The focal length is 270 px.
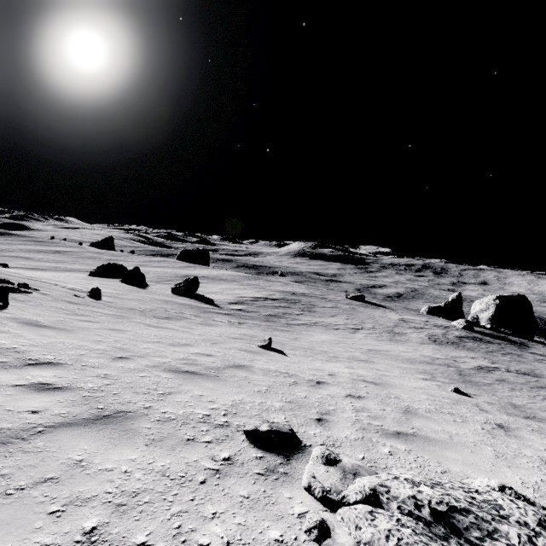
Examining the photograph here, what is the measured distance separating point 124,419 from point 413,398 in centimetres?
716

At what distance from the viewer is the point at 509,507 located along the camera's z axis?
2379mm

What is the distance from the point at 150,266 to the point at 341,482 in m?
71.2

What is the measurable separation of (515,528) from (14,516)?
3.57m

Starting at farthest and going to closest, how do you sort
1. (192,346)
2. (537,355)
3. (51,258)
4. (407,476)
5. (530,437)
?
1. (51,258)
2. (537,355)
3. (192,346)
4. (530,437)
5. (407,476)

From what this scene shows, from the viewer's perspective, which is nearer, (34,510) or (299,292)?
(34,510)

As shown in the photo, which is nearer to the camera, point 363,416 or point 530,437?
point 363,416

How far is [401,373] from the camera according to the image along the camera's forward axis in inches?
449

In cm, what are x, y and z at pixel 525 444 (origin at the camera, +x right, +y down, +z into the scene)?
(487, 332, 527)

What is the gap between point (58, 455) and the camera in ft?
7.68

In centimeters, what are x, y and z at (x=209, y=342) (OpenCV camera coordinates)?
(-225, 246, 966)

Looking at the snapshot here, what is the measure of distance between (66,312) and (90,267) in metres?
53.6

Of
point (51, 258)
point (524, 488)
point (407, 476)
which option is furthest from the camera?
point (51, 258)

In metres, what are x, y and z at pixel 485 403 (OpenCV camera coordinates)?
(6.50, 4.02, 8.38)

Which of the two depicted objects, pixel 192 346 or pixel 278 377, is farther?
pixel 192 346

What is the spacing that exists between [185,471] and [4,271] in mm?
20929

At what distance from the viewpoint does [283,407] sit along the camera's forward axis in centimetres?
487

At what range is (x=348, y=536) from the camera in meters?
2.06

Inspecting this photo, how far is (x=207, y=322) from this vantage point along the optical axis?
1552 centimetres

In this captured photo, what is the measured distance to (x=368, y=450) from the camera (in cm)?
372

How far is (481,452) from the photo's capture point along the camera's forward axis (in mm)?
4465

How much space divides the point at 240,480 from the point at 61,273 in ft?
157

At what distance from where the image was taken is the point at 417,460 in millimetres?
3709
